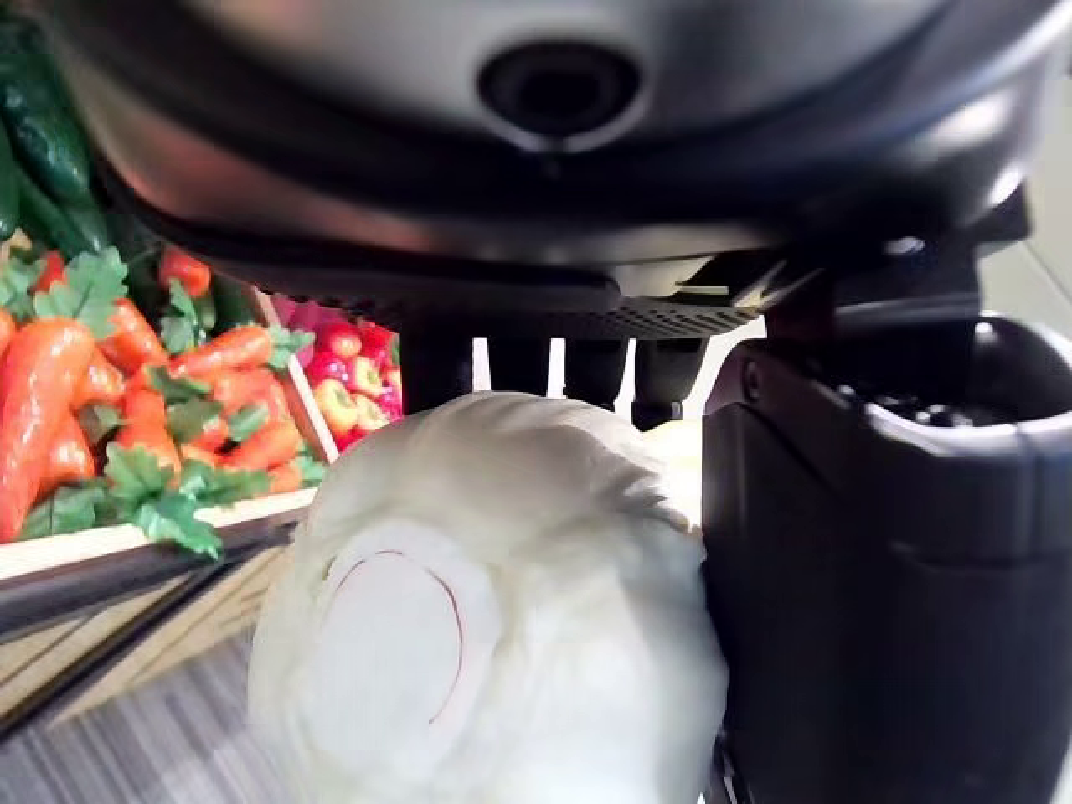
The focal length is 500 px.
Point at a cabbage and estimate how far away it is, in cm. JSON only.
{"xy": [486, 632], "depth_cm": 7.0}
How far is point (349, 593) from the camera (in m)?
0.079
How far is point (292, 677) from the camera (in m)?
0.083
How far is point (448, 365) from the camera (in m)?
0.125
